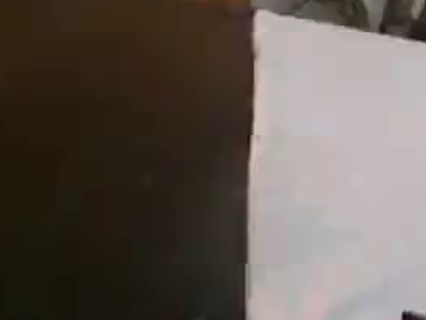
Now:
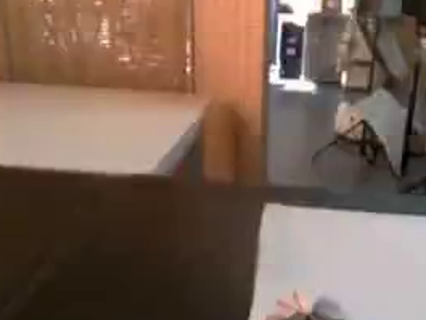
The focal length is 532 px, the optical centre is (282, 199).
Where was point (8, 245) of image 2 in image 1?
out of view
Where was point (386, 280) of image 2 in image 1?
[376, 114]
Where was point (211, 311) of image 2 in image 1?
[197, 121]
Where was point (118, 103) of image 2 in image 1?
out of view
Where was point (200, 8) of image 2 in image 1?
out of view
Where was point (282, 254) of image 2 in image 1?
[270, 78]
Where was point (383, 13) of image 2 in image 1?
out of view
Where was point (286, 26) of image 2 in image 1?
out of view
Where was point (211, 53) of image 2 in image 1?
out of view
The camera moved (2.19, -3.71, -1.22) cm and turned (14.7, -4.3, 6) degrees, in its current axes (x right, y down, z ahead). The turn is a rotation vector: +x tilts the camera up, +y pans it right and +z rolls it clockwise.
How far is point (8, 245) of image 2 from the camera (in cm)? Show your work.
Same point in image 1: out of view, so can't triangulate
Depth ≈ 49.8 cm
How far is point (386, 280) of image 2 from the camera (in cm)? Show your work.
Same point in image 1: (376, 114)
Lens distortion: small
With the camera's turn undone = (376, 114) rotated by (-14.7, 4.3, -6) degrees = (414, 239)
Shift in y = 239 − 280 = -41 px
Pixels from centre = 239 − 199 = 40 px
Depth = (focal length × move down − pixels from centre × move ahead) ÷ shift = (532 × (-3.71) − 40 × (-1.22)) ÷ (-41) = (-1973.72 − (-48.8)) ÷ (-41) = -1924.92 ÷ (-41) = 46.9 cm
